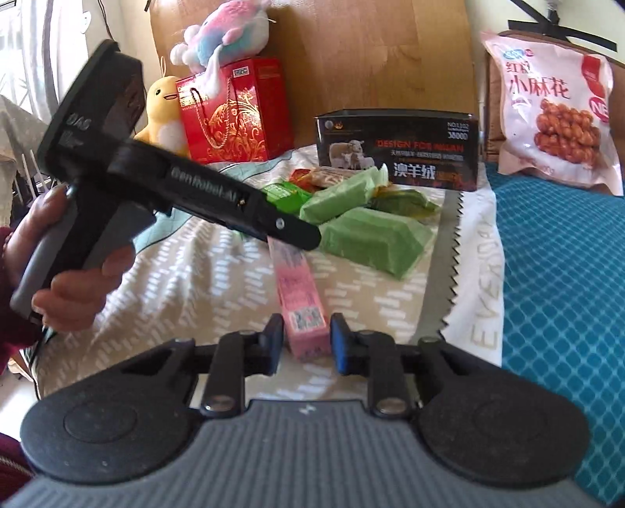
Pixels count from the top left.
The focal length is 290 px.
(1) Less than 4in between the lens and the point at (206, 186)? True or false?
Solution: false
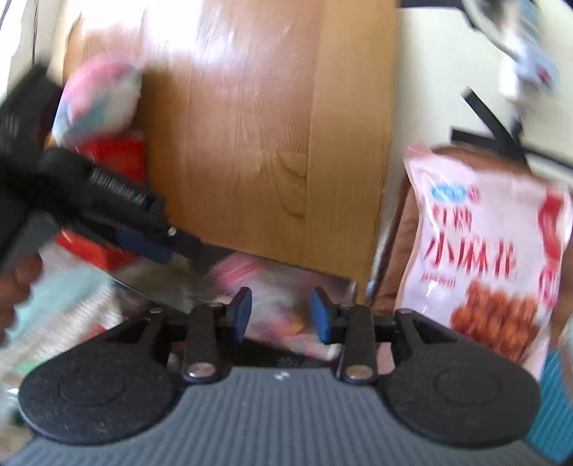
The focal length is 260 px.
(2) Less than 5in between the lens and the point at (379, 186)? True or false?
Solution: false
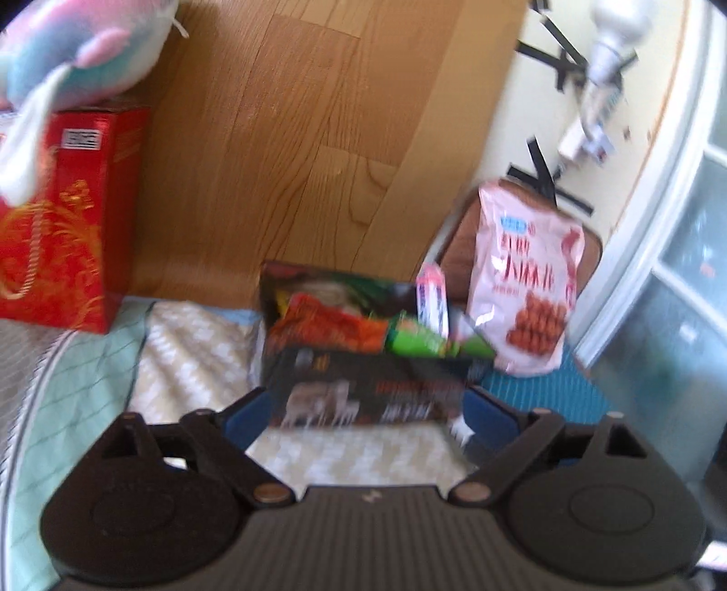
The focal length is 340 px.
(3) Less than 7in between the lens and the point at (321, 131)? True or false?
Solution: false
